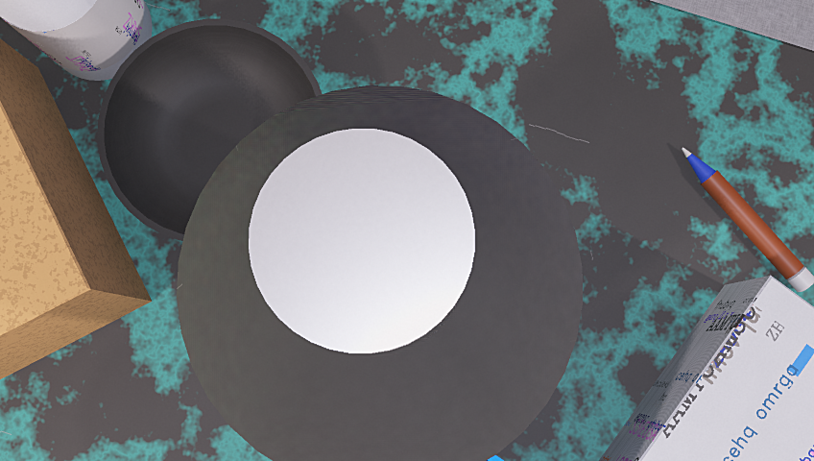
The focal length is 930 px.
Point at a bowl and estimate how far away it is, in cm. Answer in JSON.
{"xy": [191, 111], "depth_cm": 44.0}
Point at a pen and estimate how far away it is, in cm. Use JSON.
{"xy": [752, 225], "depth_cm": 42.7}
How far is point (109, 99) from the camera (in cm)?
41.5
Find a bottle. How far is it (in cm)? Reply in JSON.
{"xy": [379, 281], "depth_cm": 12.2}
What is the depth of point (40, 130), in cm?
39.3
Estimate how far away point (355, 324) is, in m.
0.121
